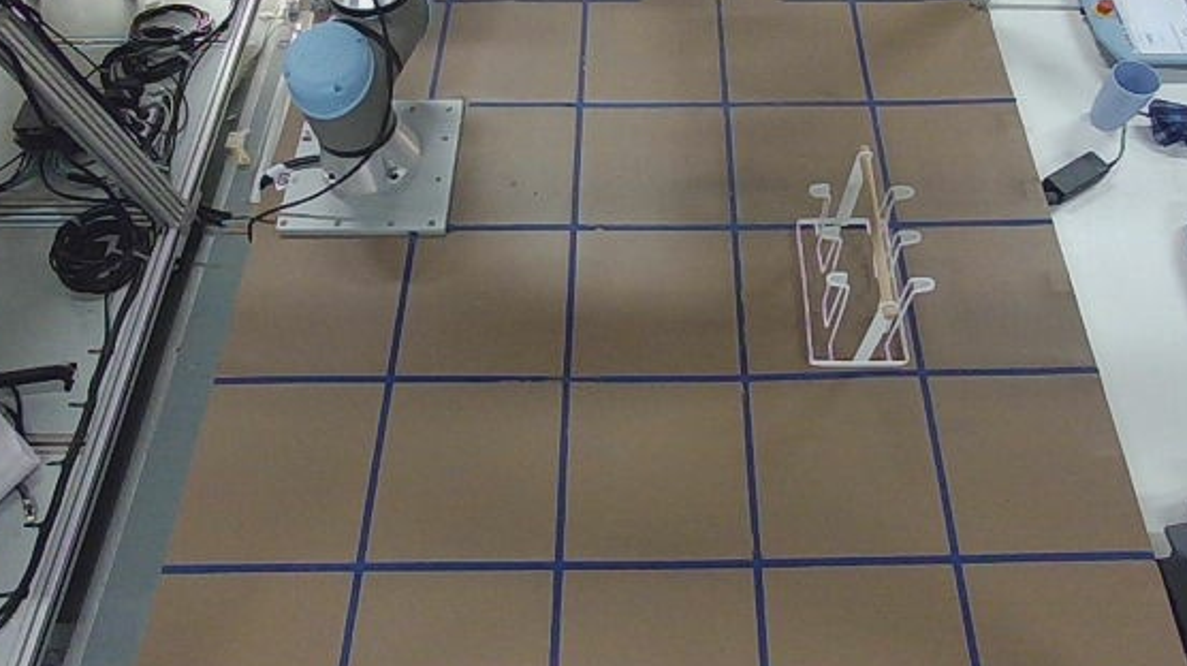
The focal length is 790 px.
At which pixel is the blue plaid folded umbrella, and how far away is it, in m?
(1173, 122), 1.329 m
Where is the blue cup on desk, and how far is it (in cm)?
(1132, 84), 131.1 cm
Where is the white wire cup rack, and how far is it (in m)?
(855, 302), 1.114 m
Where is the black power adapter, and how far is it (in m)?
(1064, 182), 1.285 m
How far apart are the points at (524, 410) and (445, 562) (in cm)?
20.6
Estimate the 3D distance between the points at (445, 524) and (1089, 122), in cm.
122.5
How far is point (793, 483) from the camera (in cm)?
99.6
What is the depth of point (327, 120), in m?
1.05
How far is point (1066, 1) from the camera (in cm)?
152.0
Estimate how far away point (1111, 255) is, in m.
1.24
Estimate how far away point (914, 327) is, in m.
1.09
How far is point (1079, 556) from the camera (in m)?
0.95
